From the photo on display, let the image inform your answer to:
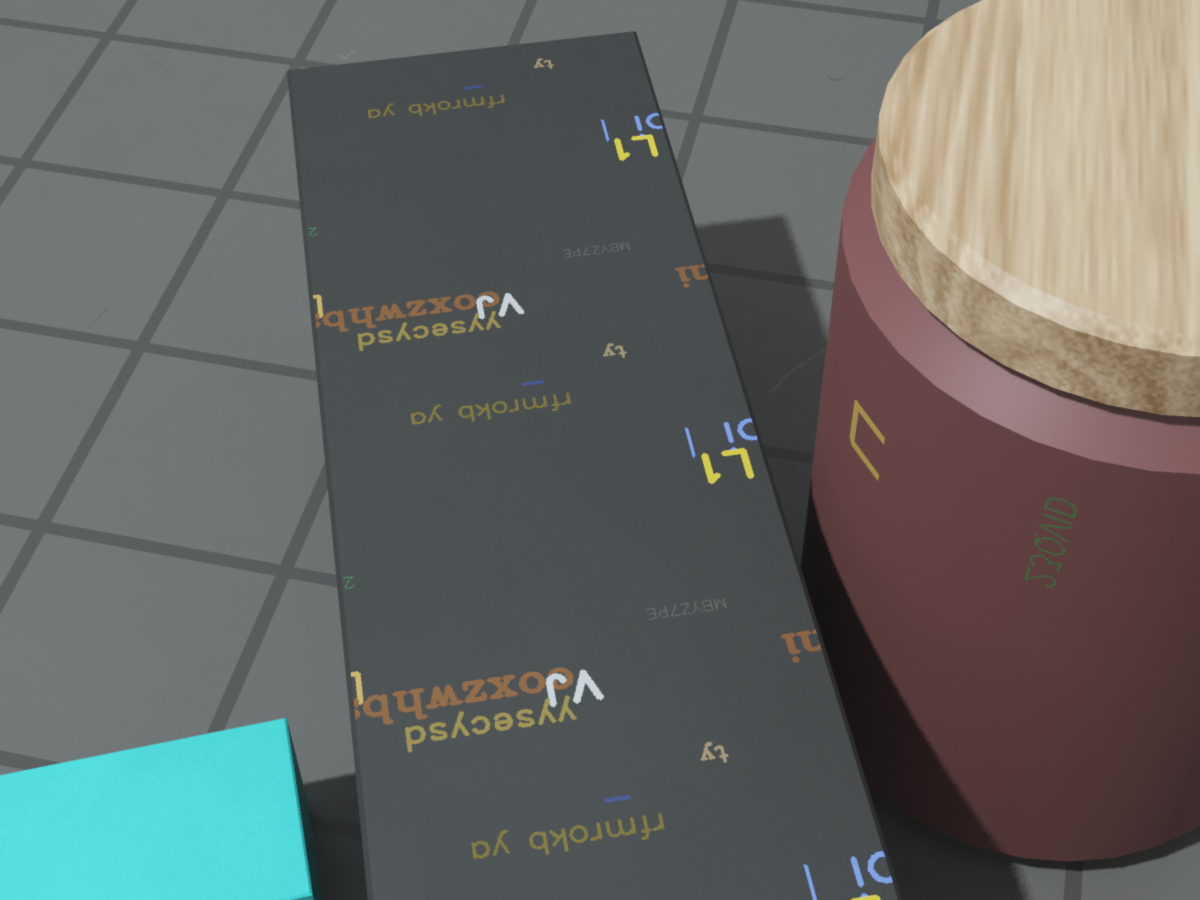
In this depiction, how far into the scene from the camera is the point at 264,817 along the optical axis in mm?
299

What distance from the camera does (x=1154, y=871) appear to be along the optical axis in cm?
32.2

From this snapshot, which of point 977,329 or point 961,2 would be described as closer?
point 977,329

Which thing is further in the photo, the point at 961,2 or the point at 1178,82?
the point at 961,2

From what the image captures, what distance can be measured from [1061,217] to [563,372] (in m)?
0.093

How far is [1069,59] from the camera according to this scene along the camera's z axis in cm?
26.5

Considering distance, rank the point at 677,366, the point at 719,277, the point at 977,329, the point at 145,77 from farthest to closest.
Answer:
1. the point at 145,77
2. the point at 719,277
3. the point at 677,366
4. the point at 977,329

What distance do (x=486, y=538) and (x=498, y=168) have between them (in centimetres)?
8.7

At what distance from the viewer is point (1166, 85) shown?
0.854 ft

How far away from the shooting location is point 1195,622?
265 millimetres

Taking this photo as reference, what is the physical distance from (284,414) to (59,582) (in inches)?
2.35

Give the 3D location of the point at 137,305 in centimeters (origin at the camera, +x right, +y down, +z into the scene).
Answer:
(-10.5, -3.3, 41.7)

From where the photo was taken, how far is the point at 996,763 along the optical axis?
299 mm

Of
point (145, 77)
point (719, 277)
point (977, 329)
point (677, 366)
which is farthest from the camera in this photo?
point (145, 77)

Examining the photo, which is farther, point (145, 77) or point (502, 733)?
point (145, 77)

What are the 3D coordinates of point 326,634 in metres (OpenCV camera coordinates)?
(-0.053, 0.036, 0.357)

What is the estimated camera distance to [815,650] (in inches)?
10.54

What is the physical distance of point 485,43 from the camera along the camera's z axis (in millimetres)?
480

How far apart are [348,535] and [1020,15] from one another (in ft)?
0.417

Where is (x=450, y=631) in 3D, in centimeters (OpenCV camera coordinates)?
(-2.2, 2.7, 27.1)

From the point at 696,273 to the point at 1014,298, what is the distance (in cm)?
9.3

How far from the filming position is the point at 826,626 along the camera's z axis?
315 millimetres

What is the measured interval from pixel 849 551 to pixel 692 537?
29 millimetres
